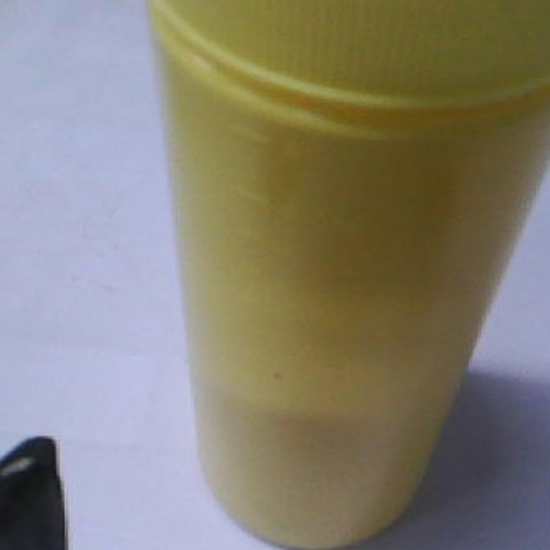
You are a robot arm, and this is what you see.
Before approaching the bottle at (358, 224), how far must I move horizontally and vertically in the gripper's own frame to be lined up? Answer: 0.4 centimeters right, 3.6 centimeters up
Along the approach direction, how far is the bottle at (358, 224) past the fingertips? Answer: 1.3 centimeters
